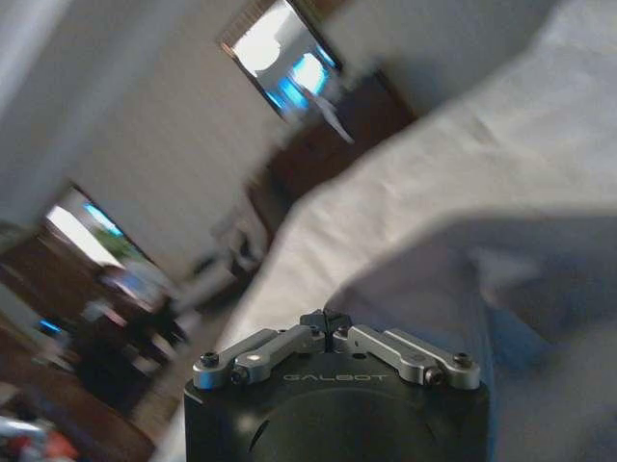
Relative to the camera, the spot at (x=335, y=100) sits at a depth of 282.7 centimetres.
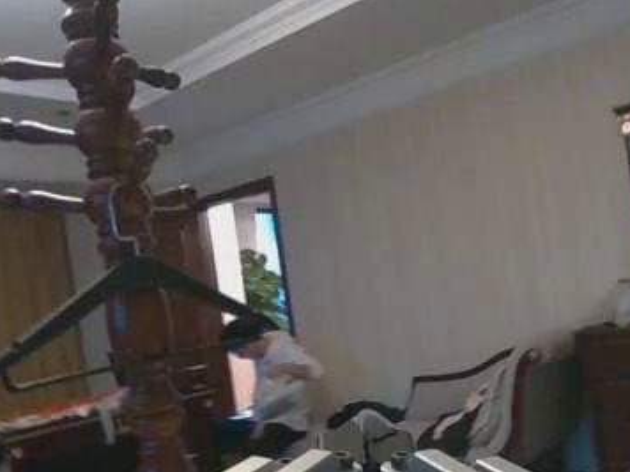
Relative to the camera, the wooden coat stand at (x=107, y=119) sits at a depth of 92.1 centimetres.
